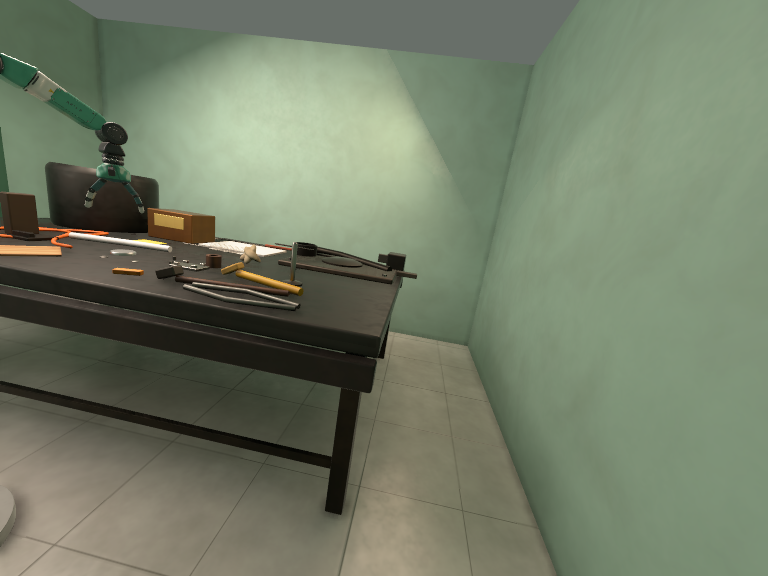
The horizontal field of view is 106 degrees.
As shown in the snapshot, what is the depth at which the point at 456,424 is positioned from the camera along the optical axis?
5.907ft

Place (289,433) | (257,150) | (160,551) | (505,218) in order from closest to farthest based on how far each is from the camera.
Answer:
1. (160,551)
2. (289,433)
3. (505,218)
4. (257,150)

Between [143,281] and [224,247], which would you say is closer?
[143,281]

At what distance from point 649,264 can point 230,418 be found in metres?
1.927

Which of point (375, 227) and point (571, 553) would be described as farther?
point (375, 227)

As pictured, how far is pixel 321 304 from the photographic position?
118.3 cm

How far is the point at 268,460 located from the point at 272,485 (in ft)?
0.448

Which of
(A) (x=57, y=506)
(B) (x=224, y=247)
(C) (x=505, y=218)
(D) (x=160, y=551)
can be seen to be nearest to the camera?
(D) (x=160, y=551)

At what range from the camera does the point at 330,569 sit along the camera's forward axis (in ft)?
3.194

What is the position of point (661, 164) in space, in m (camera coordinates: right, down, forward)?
(0.870, -0.387, 0.915)

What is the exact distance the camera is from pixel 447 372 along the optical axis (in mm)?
2436

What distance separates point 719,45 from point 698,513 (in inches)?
46.45

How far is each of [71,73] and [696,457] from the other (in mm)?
4772

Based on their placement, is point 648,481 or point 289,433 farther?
point 289,433

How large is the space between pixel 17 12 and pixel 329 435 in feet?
13.167

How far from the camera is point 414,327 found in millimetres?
3093

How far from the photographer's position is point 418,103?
8.670 feet

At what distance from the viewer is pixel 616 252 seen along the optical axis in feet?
3.442

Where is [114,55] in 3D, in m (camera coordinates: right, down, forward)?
(-2.655, -2.290, 2.876)

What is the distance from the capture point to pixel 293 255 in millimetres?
1371

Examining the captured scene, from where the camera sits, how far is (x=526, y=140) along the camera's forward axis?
2.309m

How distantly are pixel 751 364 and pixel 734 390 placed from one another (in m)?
0.065

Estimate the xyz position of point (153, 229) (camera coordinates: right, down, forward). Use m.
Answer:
(-1.620, -0.411, 2.052)
